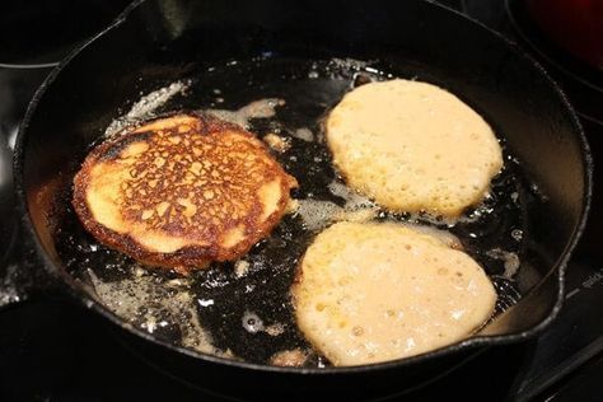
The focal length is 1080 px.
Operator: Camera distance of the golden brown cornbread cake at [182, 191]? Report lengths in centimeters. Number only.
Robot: 49.6
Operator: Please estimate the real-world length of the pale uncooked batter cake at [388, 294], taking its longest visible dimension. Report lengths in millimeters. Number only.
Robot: 88
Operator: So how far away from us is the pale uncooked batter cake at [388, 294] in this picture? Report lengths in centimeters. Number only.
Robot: 46.5
